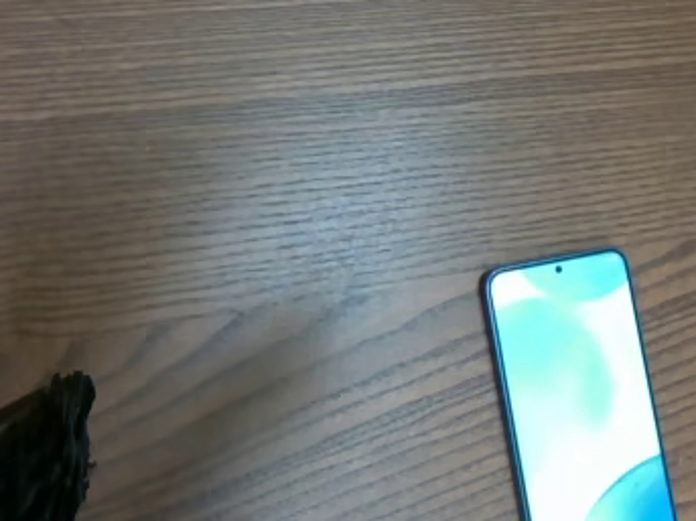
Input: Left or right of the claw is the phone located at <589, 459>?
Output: Right
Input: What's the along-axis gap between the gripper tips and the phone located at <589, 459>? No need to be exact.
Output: Around 15 centimeters
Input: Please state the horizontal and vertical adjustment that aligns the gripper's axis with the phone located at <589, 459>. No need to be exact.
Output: Right 9 centimeters, then down 18 centimeters
